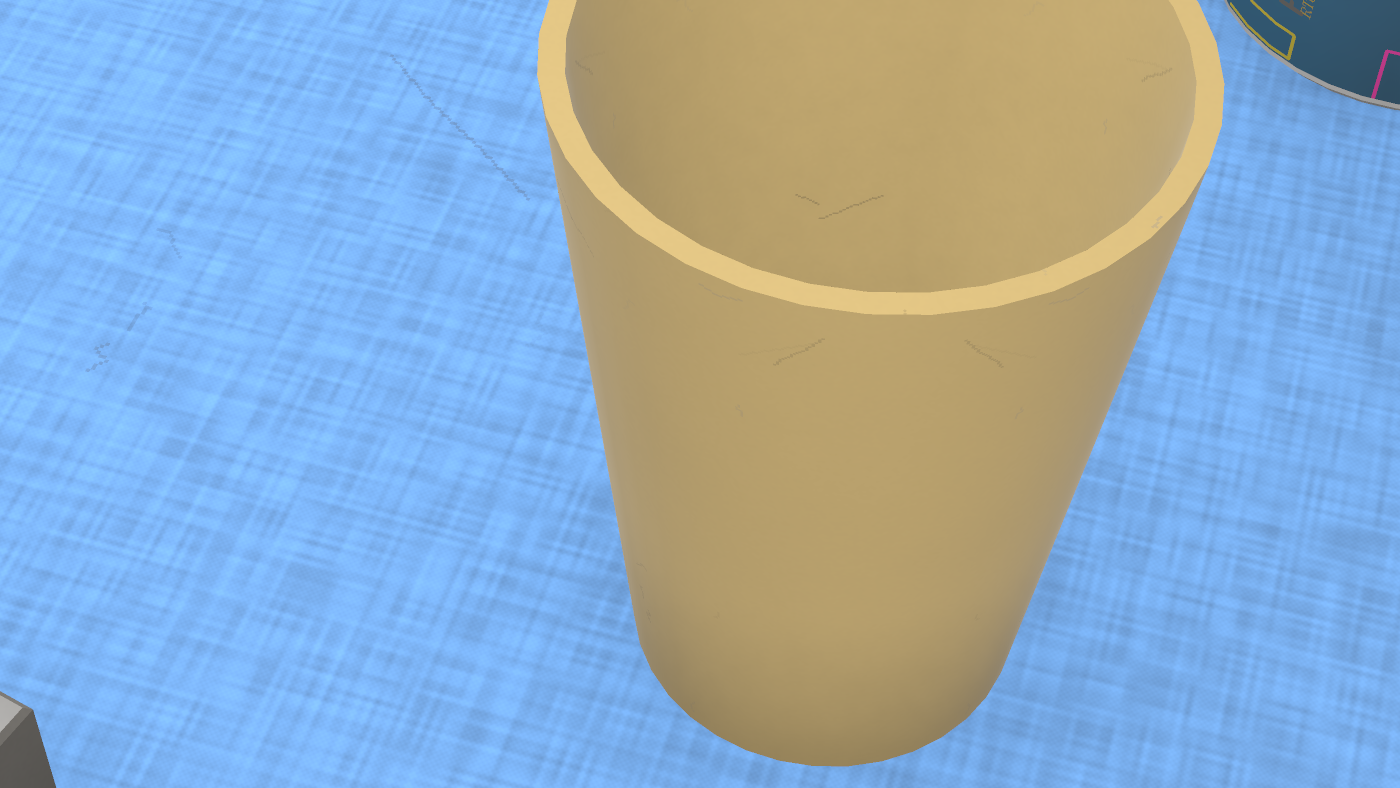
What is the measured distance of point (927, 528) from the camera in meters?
0.305

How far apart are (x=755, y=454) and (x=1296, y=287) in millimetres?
146

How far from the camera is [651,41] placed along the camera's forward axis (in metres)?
0.318

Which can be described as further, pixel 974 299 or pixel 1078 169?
pixel 1078 169

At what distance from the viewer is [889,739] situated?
35.0 cm

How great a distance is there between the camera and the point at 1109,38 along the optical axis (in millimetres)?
313

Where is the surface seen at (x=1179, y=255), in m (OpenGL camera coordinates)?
(0.074, 0.021, -0.415)

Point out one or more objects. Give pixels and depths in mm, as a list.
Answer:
- cup [849, 424]: 286 mm

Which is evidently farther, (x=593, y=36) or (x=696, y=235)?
(x=696, y=235)

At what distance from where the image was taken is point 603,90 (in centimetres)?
31.1

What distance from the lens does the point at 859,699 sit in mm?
338

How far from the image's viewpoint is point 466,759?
0.353 meters

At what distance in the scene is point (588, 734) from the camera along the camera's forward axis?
35.6cm

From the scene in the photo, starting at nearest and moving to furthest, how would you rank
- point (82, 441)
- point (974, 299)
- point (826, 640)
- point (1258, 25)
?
point (974, 299) → point (826, 640) → point (82, 441) → point (1258, 25)

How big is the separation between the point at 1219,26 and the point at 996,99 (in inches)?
5.08

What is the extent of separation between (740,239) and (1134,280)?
80mm

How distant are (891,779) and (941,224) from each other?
0.239 feet

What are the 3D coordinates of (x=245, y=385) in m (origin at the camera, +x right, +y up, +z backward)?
(-0.066, 0.001, -0.393)
